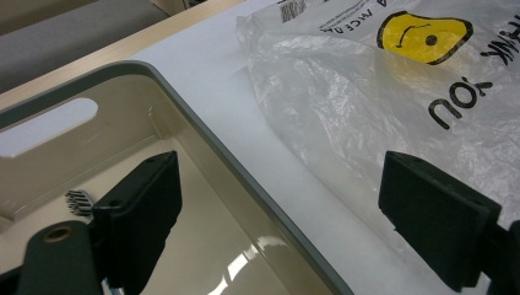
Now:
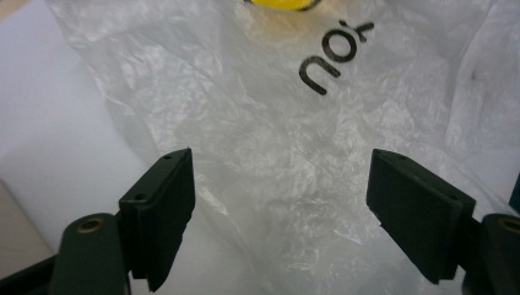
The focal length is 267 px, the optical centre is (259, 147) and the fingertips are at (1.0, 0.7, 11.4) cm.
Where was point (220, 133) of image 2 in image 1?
[360, 142]
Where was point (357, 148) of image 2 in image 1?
[477, 172]
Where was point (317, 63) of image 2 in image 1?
[443, 105]
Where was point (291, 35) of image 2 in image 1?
[425, 80]
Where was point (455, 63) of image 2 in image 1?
out of view
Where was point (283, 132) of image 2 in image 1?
[416, 149]
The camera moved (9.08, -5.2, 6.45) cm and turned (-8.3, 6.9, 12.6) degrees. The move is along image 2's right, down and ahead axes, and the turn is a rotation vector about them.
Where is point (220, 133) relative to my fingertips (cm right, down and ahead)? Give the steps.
Match in image 1: (360, 142)
Lens distortion: small
Without the rotation = (360, 142) rotated by (8.3, -6.9, -12.6) degrees = (319, 86)
Disparity in x = 319 − 220 = 99 px
Pixels from centre = 319 − 259 = 60 px
Depth = (focal length × move right − pixels from centre × move ahead) / disparity = (267 × 9.08 − 60 × 6.45) / 99 = (2424.36 − 387) / 99 = 2037.36 / 99 = 20.6 cm
Right of the camera = (x − centre x) × depth / focal length = (220 − 259) × 20.6 / 267 = -3.0 cm
Down from the camera = (y − centre y) × depth / focal length = (133 − 147) × 20.6 / 267 = -1.1 cm
Offset = (right, down, depth) − fingertips = (-3.0, -1.1, 20.6) − (1.0, 0.7, 11.4) = (-4.0, -1.8, 9.2) cm
Between the fingers? no
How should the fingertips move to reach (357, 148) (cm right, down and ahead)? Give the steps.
Match in image 1: (477, 172)
Lens distortion: small
Without the rotation = (477, 172) rotated by (8.3, -6.9, -12.6) degrees = (426, 92)
Disparity in x = 426 − 357 = 69 px
Pixels from centre = 426 − 259 = 167 px
Depth = (focal length × move right − pixels from centre × move ahead) / disparity = (267 × 9.08 − 167 × 6.45) / 69 = (2424.36 − 1077.15) / 69 = 1347.21 / 69 = 19.5 cm
Right of the camera = (x − centre x) × depth / focal length = (357 − 259) × 19.5 / 267 = 7.2 cm
Down from the camera = (y − centre y) × depth / focal length = (148 − 147) × 19.5 / 267 = 0.1 cm
Offset = (right, down, depth) − fingertips = (7.2, 0.1, 19.5) − (1.0, 0.7, 11.4) = (6.2, -0.6, 8.1) cm
Between the fingers? no
